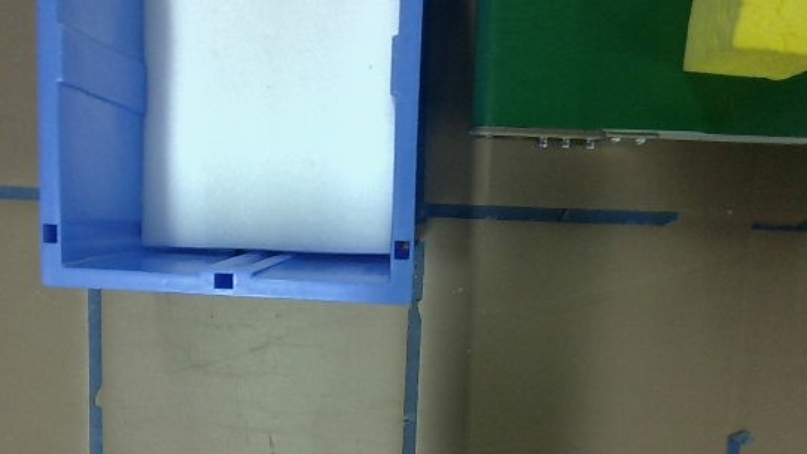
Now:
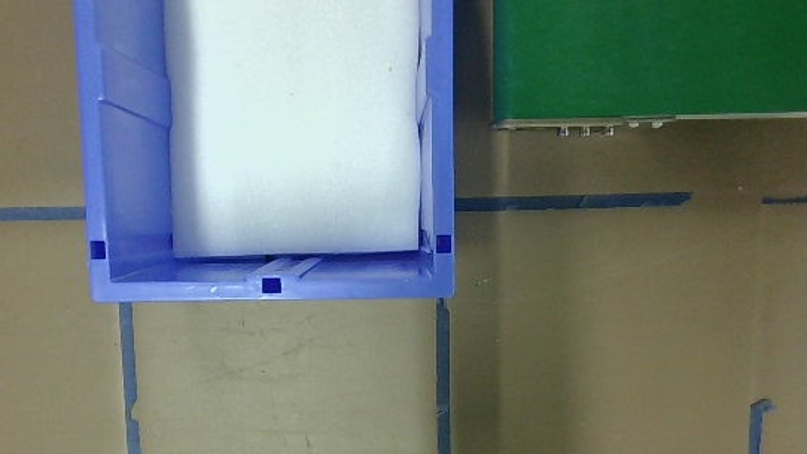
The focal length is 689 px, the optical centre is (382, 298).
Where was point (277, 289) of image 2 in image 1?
[229, 285]
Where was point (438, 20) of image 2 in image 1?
[409, 19]
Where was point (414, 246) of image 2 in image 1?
[385, 250]
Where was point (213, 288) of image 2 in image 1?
[164, 279]
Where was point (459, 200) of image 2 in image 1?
[432, 206]
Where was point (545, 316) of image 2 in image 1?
[519, 330]
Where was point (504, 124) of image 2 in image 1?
[480, 131]
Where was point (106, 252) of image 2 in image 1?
[58, 236]
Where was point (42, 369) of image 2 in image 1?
[10, 350]
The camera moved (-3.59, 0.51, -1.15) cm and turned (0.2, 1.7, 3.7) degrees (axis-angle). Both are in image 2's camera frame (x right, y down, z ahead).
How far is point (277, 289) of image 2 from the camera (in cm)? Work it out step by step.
Same point in image 1: (229, 285)
Lens distortion: small
Without the rotation = (229, 285) rotated by (-0.2, -1.7, -3.7) degrees = (207, 298)
Disparity in x = 207 - 277 = -70 px
Pixels from centre = 207 - 382 = -175 px
Depth = (focal length × move right - pixels from centre × move ahead) / disparity = (689 × (-3.59) - (-175) × (-1.15)) / (-70) = (-2473.51 - 201.25) / (-70) = -2674.76 / (-70) = 38.2 cm
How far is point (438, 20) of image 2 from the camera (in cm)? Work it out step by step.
Same point in image 1: (409, 19)
Lens distortion: small
Without the rotation = (409, 19) rotated by (-0.2, -1.7, -3.7) degrees = (371, 21)
Disparity in x = 371 - 438 = -67 px
Pixels from centre = 371 - 382 = -11 px
Depth = (focal length × move right - pixels from centre × move ahead) / disparity = (689 × (-3.59) - (-11) × (-1.15)) / (-67) = (-2473.51 - 12.65) / (-67) = -2486.16 / (-67) = 37.1 cm
